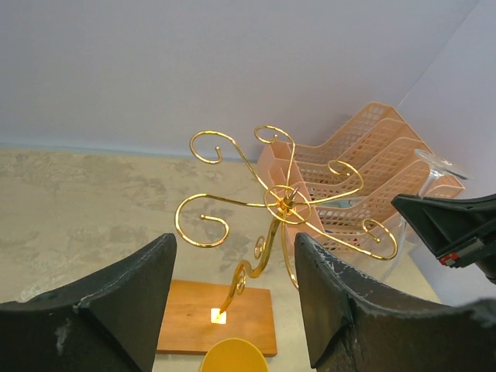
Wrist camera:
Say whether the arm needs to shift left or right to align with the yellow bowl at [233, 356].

left

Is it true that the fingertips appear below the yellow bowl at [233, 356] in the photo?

no

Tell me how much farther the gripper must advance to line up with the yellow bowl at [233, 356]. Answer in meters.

0.017 m

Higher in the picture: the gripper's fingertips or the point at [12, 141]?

the point at [12, 141]

